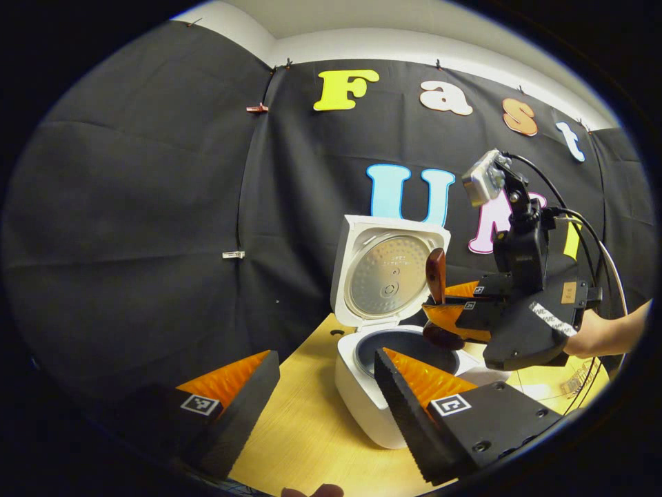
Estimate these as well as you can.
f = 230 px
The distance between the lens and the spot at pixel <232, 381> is 0.09m.
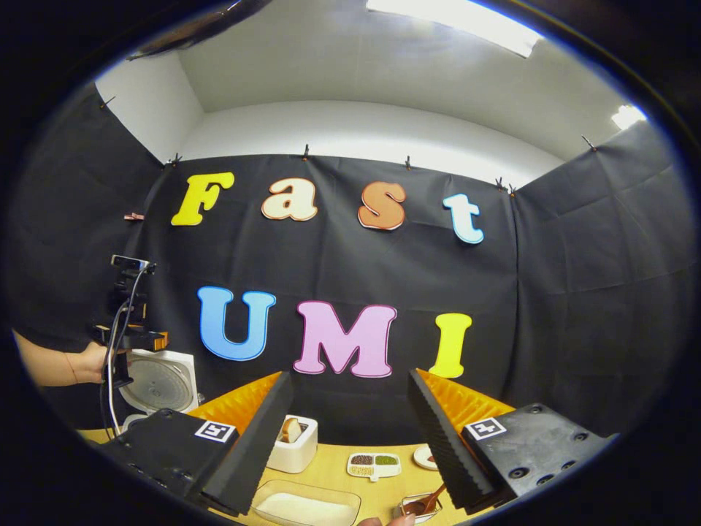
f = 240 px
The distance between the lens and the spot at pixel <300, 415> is 0.68m.
